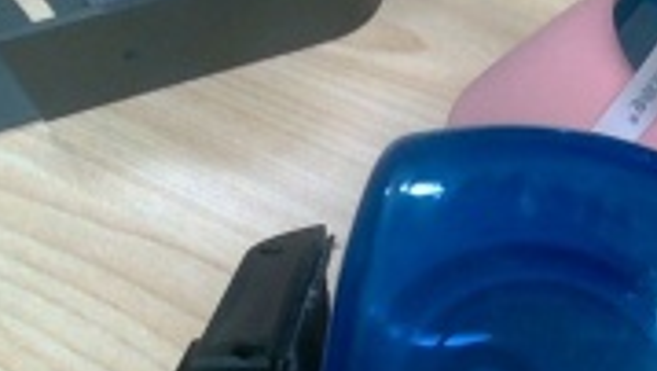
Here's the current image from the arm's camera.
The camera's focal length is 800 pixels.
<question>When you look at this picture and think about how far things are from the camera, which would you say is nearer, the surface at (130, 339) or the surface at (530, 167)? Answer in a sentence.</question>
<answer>In this photo, of the surface at (130, 339) and the surface at (530, 167), the one closer to the camera is the surface at (530, 167).</answer>
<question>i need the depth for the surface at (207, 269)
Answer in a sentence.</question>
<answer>From the lens, the surface at (207, 269) is about 233 millimeters away.</answer>
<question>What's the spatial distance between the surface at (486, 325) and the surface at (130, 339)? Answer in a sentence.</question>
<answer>As the crow flies, the surface at (486, 325) to the surface at (130, 339) is 166 millimeters.</answer>
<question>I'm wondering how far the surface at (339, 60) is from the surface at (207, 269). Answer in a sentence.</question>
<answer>The real-world distance between the surface at (207, 269) and the surface at (339, 60) is approximately 81 millimeters.</answer>
